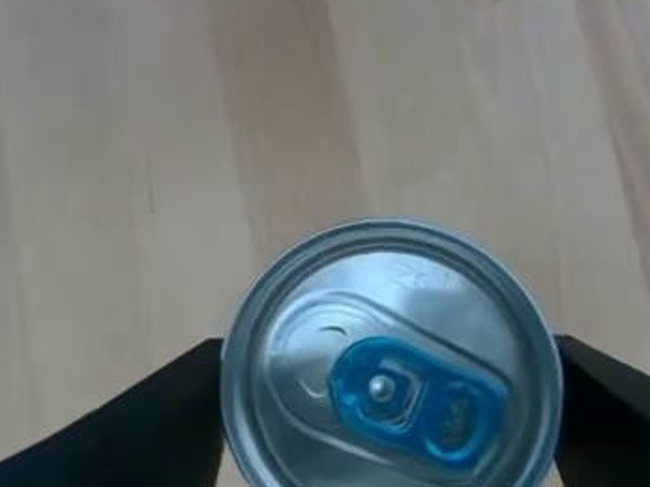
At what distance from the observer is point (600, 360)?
94mm

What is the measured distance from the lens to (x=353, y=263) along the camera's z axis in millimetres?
93

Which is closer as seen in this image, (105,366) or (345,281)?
(345,281)

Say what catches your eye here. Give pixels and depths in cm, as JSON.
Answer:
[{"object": "lid", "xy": [392, 405], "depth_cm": 8.8}]

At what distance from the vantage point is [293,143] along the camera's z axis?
239mm

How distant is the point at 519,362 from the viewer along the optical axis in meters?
0.09

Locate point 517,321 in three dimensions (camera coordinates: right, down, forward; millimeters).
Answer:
(29, 12, 91)

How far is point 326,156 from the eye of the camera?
237 mm

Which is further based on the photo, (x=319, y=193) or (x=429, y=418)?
(x=319, y=193)

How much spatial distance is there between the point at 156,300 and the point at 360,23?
13.6 cm

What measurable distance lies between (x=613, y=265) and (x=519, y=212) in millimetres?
39

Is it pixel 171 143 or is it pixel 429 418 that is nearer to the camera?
pixel 429 418

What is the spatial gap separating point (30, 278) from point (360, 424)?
0.20 metres

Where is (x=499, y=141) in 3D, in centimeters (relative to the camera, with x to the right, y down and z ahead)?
(6.6, -3.9, 23.4)

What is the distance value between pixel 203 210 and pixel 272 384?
0.16 metres

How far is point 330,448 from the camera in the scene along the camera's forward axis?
0.286ft

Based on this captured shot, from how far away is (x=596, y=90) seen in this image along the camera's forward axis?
0.766 feet

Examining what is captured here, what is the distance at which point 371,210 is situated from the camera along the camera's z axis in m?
0.23
